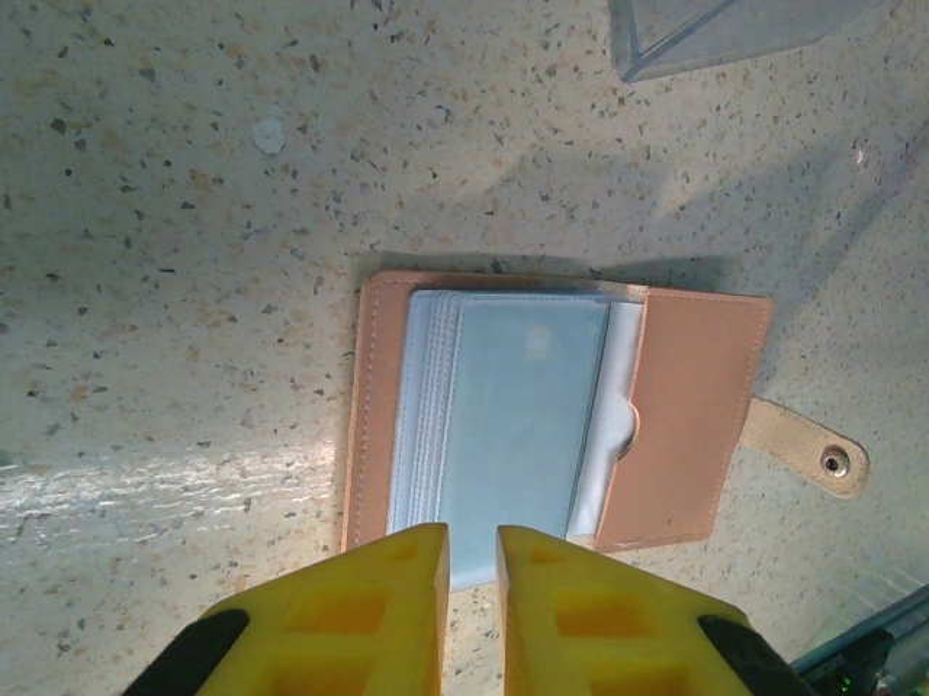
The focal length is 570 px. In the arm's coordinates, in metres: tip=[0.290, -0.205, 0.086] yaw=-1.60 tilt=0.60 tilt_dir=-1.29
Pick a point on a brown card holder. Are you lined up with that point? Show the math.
Brown card holder: pixel (701, 340)
Where the gripper would land if it went straight down: (323, 403)
Offset right in the image ≈ 0.135 m
Offset up in the image ≈ 0.001 m
Image right, in the arm's axes = (cos(yaw), sin(yaw)) = (cos(-1.60), sin(-1.60)) = (-0.029, -1.000)
Image up, in the arm's axes = (-sin(yaw), cos(yaw)) = (1.000, -0.029)
Move = offset right × image right + offset up × image up = 0.135 × (-0.029, -1.000) + 0.001 × (1.000, -0.029) = (-0.003, -0.135) m
New position = tip + move = (0.290, -0.205) + (-0.003, -0.135) = (0.287, -0.340) m
Length of the move = √((-0.003)² + (-0.135)²) = 0.135 m
Lined up (within 0.02 m)? 0.135 ≥ 0.02, so no
